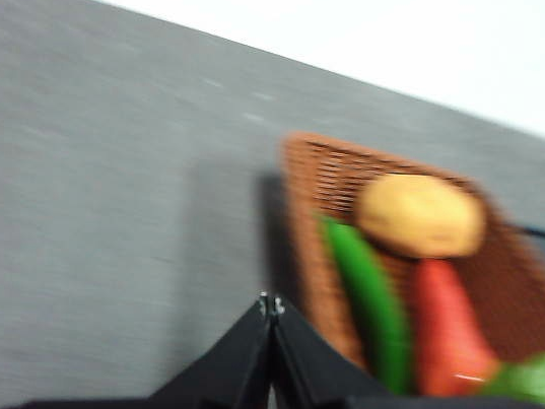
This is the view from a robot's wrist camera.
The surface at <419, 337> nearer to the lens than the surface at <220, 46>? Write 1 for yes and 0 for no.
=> 1
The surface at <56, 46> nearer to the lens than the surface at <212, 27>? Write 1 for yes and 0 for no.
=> 1
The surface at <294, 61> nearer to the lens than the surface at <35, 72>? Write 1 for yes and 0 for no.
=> 0
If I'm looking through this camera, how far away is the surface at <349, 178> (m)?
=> I'd say 0.39 m.
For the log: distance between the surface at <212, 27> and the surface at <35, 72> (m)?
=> About 0.34 m.
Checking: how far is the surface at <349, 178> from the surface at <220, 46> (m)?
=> Straight line: 0.38 m.
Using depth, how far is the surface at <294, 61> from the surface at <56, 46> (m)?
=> Estimated: 0.37 m.
